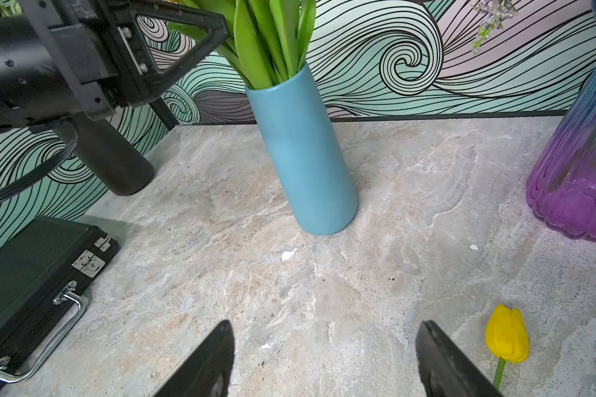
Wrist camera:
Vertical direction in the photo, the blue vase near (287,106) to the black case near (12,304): down.
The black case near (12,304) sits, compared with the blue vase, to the left in the photo.
